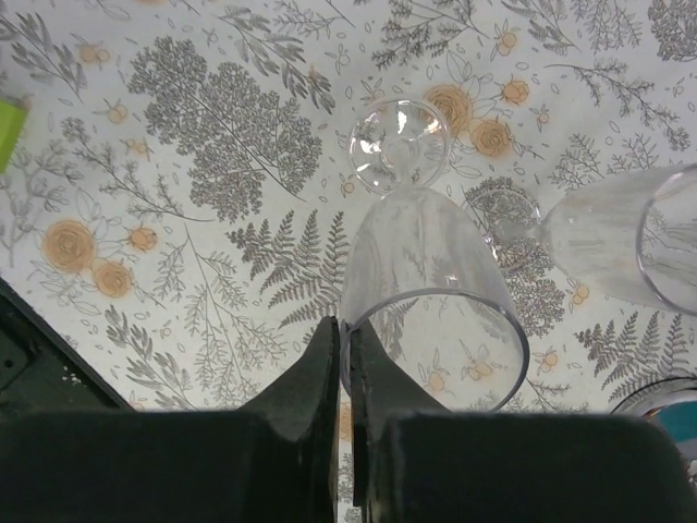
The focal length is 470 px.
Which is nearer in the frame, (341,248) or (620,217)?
(620,217)

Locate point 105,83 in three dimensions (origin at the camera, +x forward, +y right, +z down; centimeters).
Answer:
(34.5, -17.9, -13.1)

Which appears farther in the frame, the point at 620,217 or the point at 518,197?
the point at 518,197

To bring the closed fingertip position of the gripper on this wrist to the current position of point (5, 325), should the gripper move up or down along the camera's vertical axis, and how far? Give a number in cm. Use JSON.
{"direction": "down", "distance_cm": 2.8}

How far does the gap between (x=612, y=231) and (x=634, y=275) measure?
0.019 metres

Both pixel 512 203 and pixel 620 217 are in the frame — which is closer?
pixel 620 217

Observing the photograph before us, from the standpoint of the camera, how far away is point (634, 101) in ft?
1.186

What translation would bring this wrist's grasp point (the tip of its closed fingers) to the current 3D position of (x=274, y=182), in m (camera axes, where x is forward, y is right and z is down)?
(0.207, -0.055, -0.079)

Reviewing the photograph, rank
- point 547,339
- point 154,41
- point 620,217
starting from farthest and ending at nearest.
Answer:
point 547,339, point 154,41, point 620,217

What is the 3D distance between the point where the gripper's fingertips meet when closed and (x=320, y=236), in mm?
216

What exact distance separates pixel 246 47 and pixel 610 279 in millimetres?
291

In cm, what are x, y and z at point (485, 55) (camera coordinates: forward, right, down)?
(35.4, 10.3, -15.5)

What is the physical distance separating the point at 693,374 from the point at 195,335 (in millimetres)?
404

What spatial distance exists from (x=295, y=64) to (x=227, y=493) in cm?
35.9

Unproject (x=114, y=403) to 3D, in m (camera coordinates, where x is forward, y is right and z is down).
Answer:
(0.372, -0.187, 0.113)

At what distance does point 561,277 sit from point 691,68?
18.9 cm

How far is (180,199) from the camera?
0.354 metres

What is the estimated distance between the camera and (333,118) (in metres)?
0.354

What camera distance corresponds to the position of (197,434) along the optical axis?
0.032 meters

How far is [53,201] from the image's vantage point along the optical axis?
1.150 feet

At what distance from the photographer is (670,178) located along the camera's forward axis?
0.161 meters

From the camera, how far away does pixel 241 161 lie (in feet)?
1.160

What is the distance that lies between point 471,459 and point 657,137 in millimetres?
421

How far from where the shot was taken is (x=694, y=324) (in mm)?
379

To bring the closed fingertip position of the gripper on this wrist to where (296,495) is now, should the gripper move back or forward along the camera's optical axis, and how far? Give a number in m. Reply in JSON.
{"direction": "back", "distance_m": 0.098}

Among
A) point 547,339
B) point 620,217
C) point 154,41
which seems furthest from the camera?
point 547,339

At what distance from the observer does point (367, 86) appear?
35.3 cm
